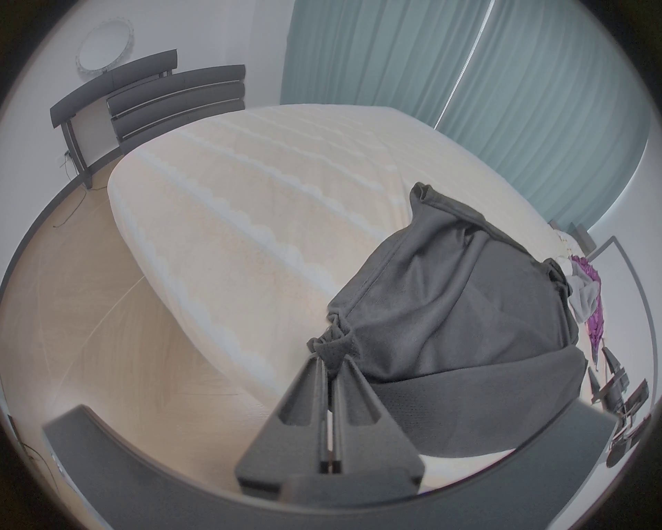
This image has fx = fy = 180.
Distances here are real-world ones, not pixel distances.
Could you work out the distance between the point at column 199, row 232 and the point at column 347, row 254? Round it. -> I get 13 centimeters.
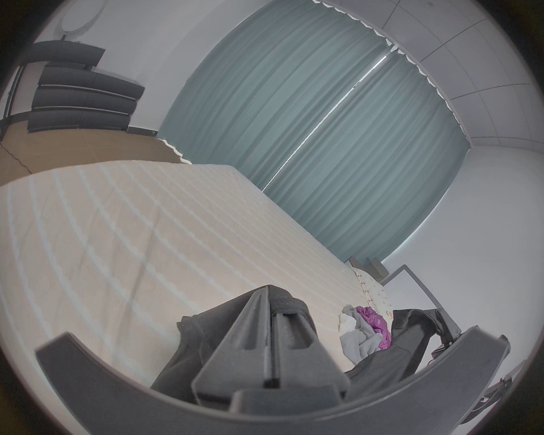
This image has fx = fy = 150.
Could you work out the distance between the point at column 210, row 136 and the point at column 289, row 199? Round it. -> I get 112 centimeters.
